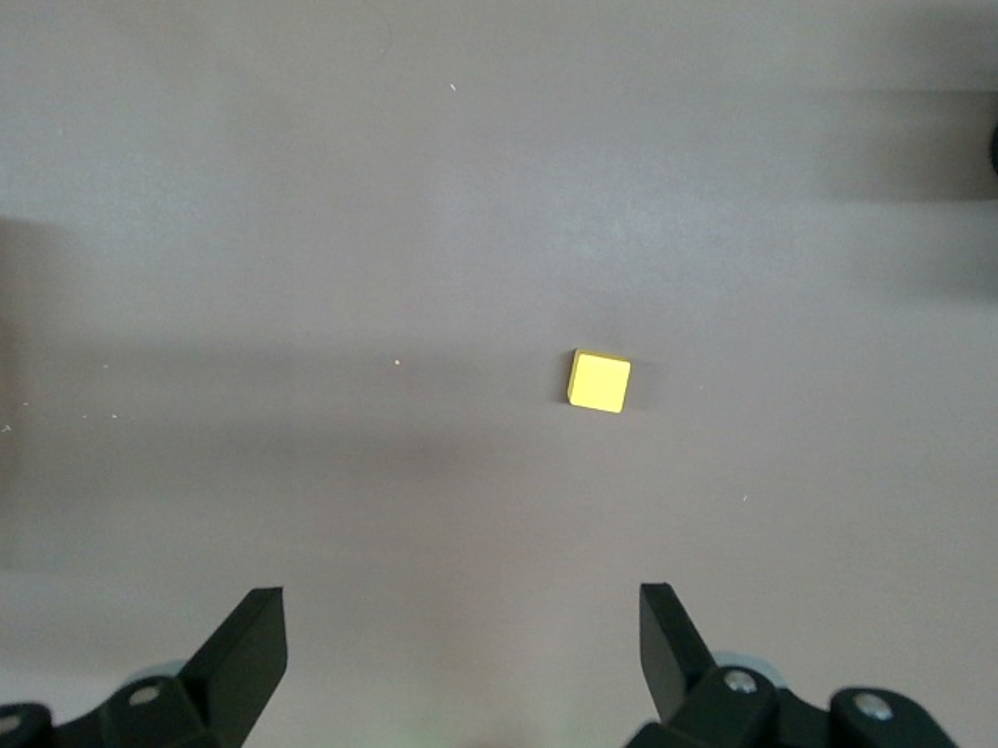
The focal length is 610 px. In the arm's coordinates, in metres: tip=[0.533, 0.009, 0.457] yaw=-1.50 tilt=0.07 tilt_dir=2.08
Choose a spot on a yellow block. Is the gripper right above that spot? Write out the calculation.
Yellow block: at (598, 385)
Where the gripper would land: (516, 368)
Error right in the image ≈ 0.079 m
Error up in the image ≈ -0.011 m
Image right, in the arm's axes = (cos(yaw), sin(yaw)) = (cos(-1.50), sin(-1.50)) = (0.071, -0.997)
Image up, in the arm's axes = (-sin(yaw), cos(yaw)) = (0.997, 0.071)
Move = error right × image right + error up × image up = 0.079 × (0.071, -0.997) + (-0.011) × (0.997, 0.071) = (-0.005, -0.080) m
Goal = tip + move = (0.533, 0.009) + (-0.005, -0.080) = (0.528, -0.071) m
Length of the move = √((-0.005)² + (-0.080)²) = 0.080 m
Lined up (within 0.02 m)? 0.080 ≥ 0.02, so no
